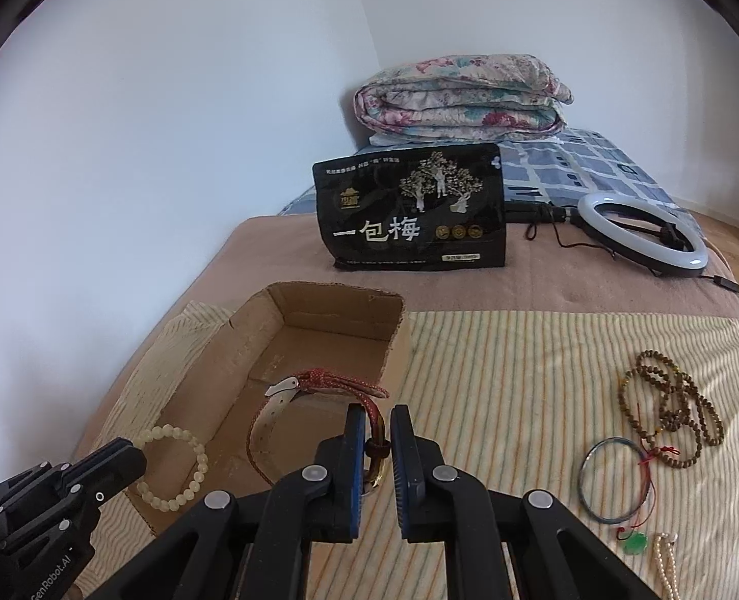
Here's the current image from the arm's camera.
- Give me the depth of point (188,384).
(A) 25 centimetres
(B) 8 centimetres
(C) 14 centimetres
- (A)
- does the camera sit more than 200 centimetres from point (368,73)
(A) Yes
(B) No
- (B)
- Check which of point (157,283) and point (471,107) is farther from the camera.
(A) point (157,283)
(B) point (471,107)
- (B)
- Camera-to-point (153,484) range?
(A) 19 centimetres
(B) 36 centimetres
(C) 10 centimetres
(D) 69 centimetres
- (A)
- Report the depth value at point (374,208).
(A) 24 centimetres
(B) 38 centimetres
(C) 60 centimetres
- (B)
